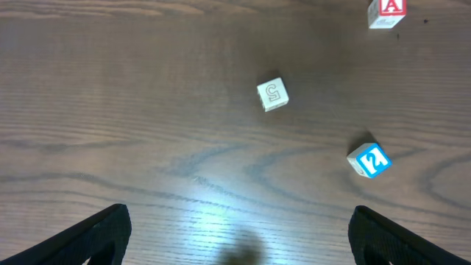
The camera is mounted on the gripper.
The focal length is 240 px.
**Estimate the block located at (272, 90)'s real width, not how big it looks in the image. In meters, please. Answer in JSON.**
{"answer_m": 0.030}

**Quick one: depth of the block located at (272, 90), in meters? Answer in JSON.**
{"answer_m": 0.284}

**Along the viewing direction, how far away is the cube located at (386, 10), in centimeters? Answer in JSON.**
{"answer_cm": 27.7}

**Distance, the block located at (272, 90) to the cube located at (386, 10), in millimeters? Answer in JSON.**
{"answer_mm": 162}

